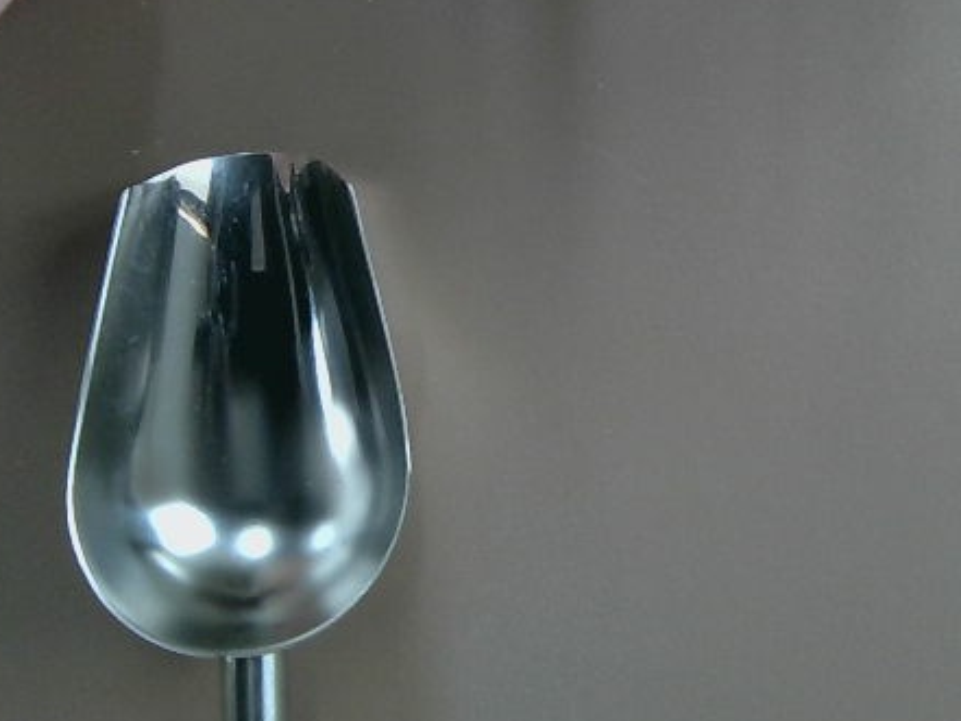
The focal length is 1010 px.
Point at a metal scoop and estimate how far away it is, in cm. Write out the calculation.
Position in the image: (238, 475)
Edges: (210, 654), (289, 159)
Size in pixels = √((289 - 210)² + (654 - 159)²) = 501 px
True size ≈ 14.8 cm
Depth = focal length · true size / size in pixels = 1010 · 14.8 / 501 = 29.8 cm
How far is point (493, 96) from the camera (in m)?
0.330
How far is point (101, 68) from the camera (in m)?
0.322
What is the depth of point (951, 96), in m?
0.340
